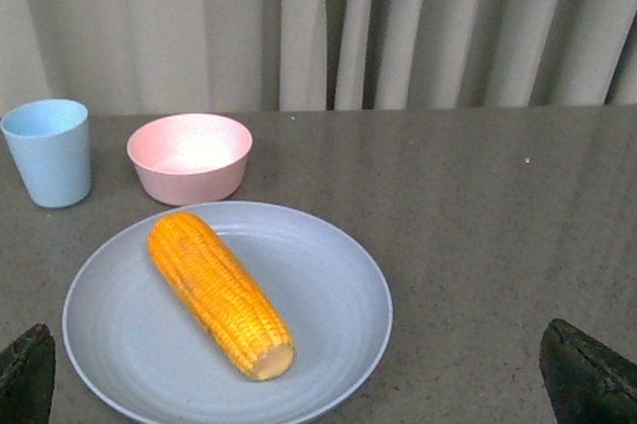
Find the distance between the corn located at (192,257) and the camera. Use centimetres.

approx. 41 centimetres

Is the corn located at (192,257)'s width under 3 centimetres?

no

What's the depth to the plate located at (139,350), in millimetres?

approx. 397 millimetres

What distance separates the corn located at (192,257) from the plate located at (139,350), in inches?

approx. 3 inches

